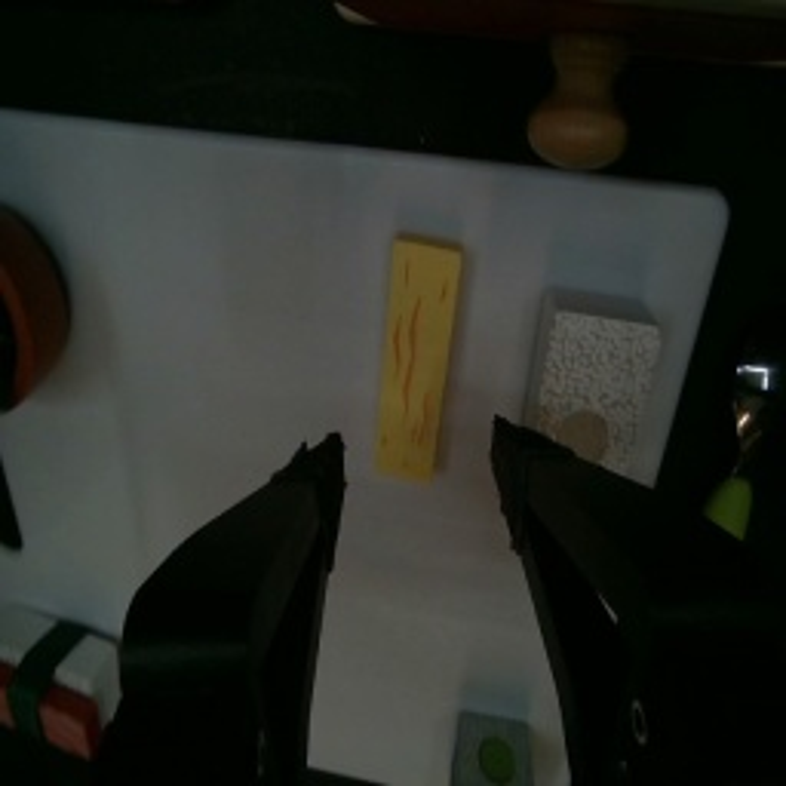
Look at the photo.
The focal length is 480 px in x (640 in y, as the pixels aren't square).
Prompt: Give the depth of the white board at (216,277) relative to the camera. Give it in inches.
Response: roughly 8.2 inches

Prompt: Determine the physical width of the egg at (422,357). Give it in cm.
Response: roughly 2.6 centimeters

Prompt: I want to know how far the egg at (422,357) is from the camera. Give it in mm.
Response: roughly 193 millimeters

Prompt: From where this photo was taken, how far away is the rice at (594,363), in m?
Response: roughly 0.170 meters

